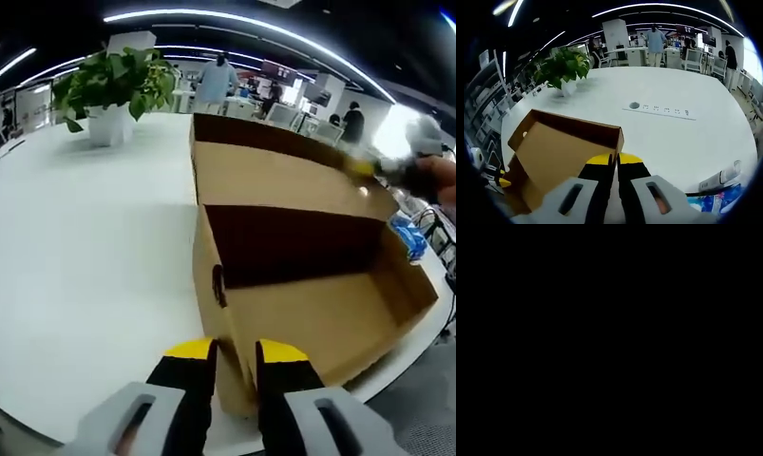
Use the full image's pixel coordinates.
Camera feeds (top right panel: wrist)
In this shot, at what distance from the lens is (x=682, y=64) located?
183.4 cm

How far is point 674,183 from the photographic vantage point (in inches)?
5.57

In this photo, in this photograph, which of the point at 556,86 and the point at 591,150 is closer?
the point at 591,150

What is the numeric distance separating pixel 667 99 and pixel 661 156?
0.258 meters

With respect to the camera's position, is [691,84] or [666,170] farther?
[691,84]

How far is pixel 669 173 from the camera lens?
16.7 cm

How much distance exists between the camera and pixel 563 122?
0.179 metres

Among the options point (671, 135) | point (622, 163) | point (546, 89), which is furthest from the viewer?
point (546, 89)

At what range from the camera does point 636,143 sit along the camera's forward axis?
0.834 ft

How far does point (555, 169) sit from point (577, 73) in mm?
525

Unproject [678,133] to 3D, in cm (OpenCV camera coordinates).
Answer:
(19.4, 6.9, 24.4)

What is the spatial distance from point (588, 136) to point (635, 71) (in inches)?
27.10

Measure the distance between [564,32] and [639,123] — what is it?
6.086 meters

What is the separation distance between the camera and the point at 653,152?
222mm

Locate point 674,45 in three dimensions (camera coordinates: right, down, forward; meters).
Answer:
(2.886, -3.088, 3.268)

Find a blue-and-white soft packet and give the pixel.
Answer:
(719,198)

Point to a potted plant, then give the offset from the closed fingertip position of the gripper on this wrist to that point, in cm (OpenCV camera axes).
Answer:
(563,70), offset (-28.7, -27.3, 32.7)

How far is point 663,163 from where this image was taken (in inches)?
7.53

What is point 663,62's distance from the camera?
7.401 feet
